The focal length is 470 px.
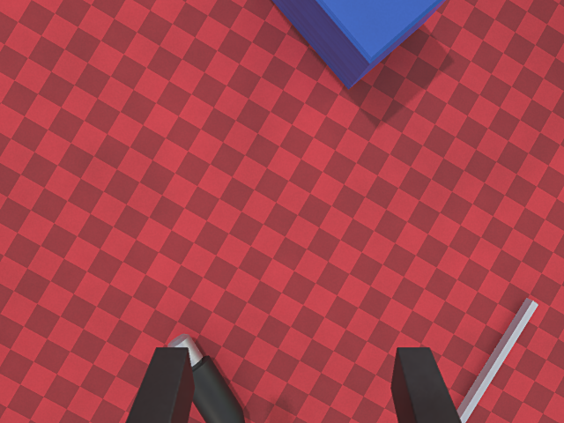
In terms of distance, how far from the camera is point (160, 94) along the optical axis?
20.7 centimetres

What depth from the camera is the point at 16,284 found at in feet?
0.666

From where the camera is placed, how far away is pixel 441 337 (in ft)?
0.709

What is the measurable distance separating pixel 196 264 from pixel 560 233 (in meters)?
0.167

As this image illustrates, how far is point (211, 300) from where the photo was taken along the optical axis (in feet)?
0.685

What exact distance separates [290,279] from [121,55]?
12.3cm

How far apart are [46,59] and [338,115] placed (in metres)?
0.129

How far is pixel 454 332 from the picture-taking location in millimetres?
217

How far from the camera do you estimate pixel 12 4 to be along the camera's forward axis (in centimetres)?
20.2

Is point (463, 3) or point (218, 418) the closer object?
point (218, 418)

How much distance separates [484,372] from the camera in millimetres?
214

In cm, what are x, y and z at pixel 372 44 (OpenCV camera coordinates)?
(3.3, -6.1, 17.2)

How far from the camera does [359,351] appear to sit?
0.701 ft

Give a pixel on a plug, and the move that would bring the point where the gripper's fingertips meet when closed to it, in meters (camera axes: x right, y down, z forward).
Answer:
(210, 387), offset (-0.032, 0.034, 0.080)

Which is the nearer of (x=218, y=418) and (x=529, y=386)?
(x=218, y=418)

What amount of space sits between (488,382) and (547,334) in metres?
0.037

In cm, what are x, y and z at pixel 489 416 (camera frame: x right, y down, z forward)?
(9.5, 9.4, 21.8)
